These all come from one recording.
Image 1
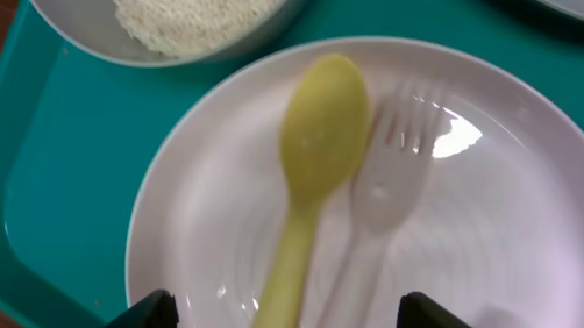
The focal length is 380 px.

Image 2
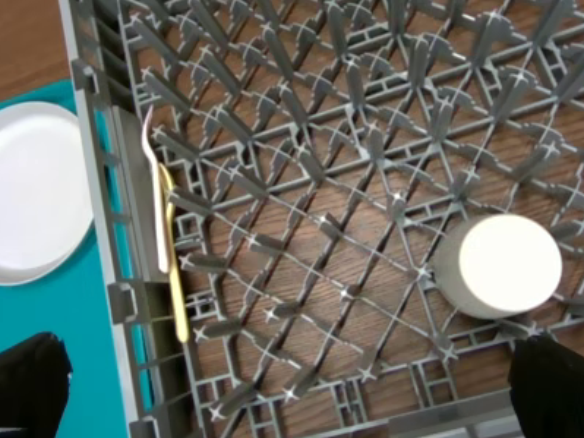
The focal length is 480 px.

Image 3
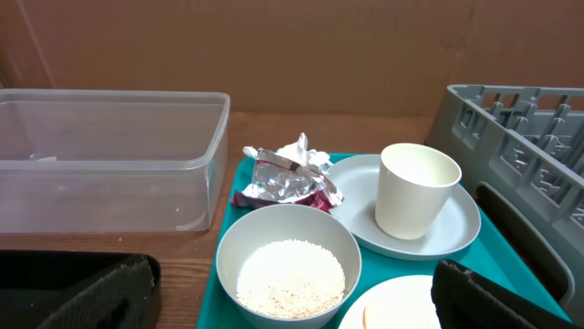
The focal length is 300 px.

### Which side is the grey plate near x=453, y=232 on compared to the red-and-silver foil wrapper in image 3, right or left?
right

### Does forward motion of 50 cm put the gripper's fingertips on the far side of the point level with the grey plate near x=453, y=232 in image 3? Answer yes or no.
yes

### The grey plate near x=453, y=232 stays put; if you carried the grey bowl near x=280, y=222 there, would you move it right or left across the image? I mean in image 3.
right

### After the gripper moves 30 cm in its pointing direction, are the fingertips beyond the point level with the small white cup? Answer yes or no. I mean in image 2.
yes

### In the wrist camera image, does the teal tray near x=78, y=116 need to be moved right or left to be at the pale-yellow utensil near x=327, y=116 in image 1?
right

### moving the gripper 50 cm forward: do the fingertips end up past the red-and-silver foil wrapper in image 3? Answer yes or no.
yes

